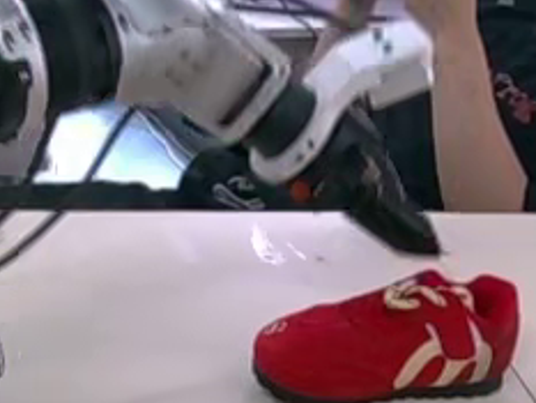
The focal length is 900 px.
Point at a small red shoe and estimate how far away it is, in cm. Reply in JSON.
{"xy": [431, 335], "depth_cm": 52.0}
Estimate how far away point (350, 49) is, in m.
0.49
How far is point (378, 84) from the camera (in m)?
0.49
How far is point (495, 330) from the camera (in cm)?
54.0
